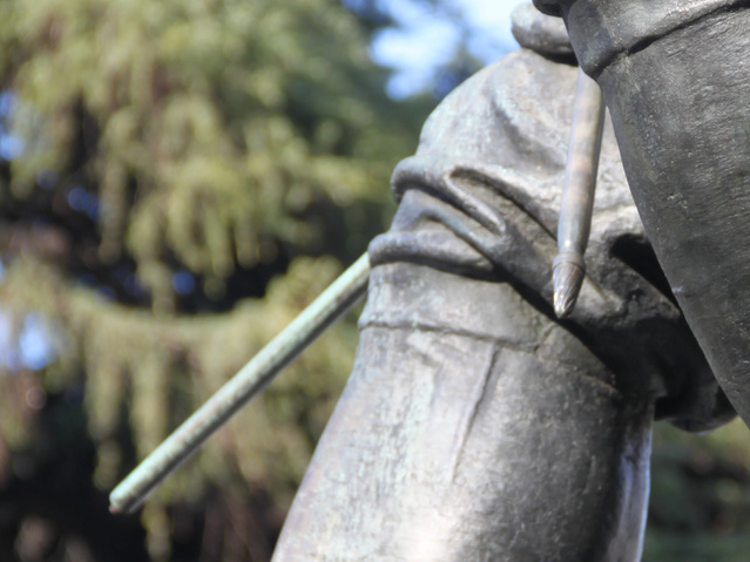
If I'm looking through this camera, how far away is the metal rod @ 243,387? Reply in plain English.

Approximately 2.08 m.

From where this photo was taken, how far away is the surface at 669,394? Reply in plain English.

It's about 1.98 m away.

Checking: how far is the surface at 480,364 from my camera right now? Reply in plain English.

Estimated at 1.93 m.

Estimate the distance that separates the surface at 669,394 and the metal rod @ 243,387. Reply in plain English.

Somewhere around 0.29 m.

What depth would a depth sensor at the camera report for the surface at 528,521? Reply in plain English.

It's roughly 1.91 m from the lens.

